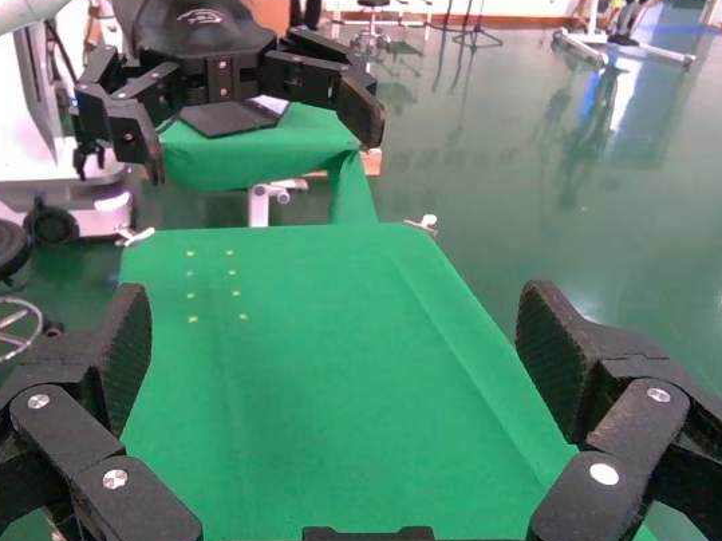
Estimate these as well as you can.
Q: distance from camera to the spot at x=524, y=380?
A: Close to 29.3 inches.
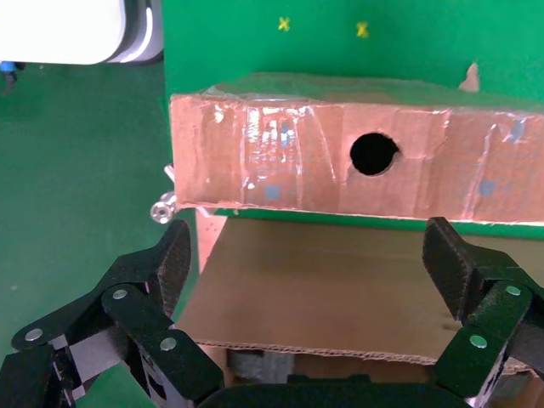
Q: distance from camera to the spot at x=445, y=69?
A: Close to 13.6 inches.
